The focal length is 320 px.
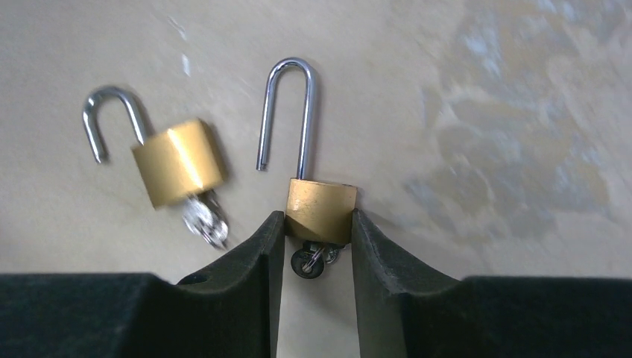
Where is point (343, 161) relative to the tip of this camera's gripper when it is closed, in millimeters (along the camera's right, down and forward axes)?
(12, -26, 3)

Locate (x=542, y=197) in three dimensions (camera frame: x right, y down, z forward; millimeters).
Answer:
(101, 6, 147)

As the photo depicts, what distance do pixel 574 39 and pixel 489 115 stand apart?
0.161 ft

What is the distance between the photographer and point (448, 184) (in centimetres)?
15.0

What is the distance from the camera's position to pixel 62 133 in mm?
163

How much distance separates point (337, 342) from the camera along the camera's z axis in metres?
0.16

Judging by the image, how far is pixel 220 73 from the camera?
0.508 feet

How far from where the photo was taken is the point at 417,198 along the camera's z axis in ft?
0.50

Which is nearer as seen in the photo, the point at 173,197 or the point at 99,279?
the point at 99,279

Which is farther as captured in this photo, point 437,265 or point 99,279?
point 437,265

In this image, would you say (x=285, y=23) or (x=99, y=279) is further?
(x=285, y=23)

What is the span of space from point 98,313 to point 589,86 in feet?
0.62

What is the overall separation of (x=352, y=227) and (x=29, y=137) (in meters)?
0.17

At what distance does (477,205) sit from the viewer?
150 millimetres

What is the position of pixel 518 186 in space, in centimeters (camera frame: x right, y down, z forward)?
(9.0, 0.1, 14.8)

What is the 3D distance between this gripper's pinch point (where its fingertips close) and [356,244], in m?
0.03

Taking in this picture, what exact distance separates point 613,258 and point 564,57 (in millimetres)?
94

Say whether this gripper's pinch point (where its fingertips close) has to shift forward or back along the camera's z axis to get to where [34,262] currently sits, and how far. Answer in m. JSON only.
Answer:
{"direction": "forward", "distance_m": 0.019}

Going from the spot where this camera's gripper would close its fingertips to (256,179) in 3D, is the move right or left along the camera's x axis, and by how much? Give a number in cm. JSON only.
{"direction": "left", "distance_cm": 3.0}

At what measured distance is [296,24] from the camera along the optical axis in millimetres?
151

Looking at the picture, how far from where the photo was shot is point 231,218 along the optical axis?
0.16 metres

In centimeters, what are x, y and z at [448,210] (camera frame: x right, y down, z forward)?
(5.9, 1.2, 15.1)

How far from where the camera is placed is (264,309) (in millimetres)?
92

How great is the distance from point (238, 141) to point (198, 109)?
2.5 cm
